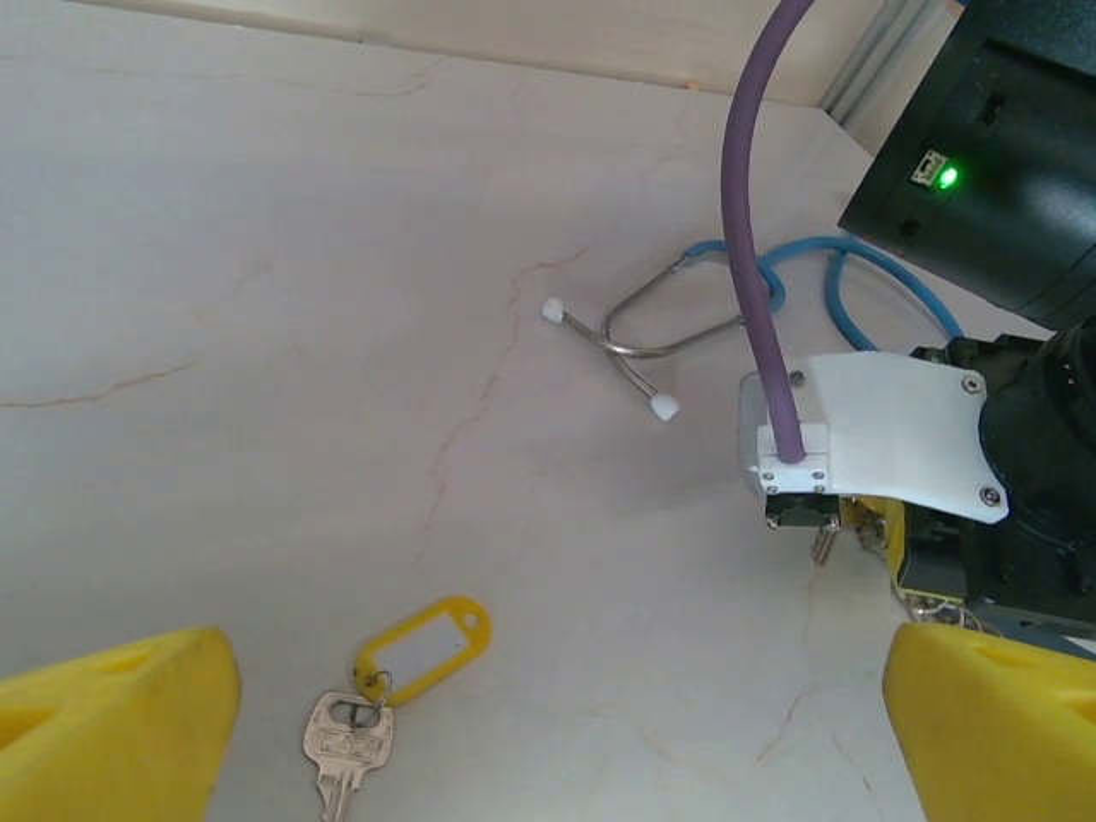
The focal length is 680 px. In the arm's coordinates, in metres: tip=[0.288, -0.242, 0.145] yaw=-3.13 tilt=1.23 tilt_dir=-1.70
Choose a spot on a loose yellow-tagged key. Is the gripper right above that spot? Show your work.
Loose yellow-tagged key: at (351, 745)
Spot straight below the gripper: below the image
Error right in the image ~ -0.016 m
Error up in the image ~ 0.023 m
Image right, in the arm's axes = (cos(yaw), sin(yaw)) = (cos(-3.13), sin(-3.13)) = (-1.000, -0.012)
Image up, in the arm's axes = (-sin(yaw), cos(yaw)) = (0.012, -1.000)
Move = error right * image right + error up * image up = -0.016 * (-1.000, -0.012) + 0.023 * (0.012, -1.000) = (0.016, -0.023) m
Target = tip + move = (0.288, -0.242) + (0.016, -0.023) = (0.304, -0.265) m
Length of the move = sqrt(0.016**2 + (-0.023)**2) = 0.028 m
Lined up (within 0.02 m)? 0.028 >= 0.02, so no
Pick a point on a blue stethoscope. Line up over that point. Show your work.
Blue stethoscope: at (834, 297)
Spot straight below the gripper: below the image
Error right in the image ~ 0.241 m
Error up in the image ~ 0.324 m
Image right, in the arm's axes = (cos(yaw), sin(yaw)) = (cos(-3.13), sin(-3.13)) = (-1.000, -0.012)
Image up, in the arm's axes = (-sin(yaw), cos(yaw)) = (0.012, -1.000)
Move = error right * image right + error up * image up = 0.241 * (-1.000, -0.012) + 0.324 * (0.012, -1.000) = (-0.237, -0.327) m
Target = tip + move = (0.288, -0.242) + (-0.237, -0.327) = (0.051, -0.569) m
Length of the move = sqrt((-0.237)**2 + (-0.327)**2) = 0.404 m
Lined up before moving (within 0.02 m)? 0.404 >= 0.02, so no
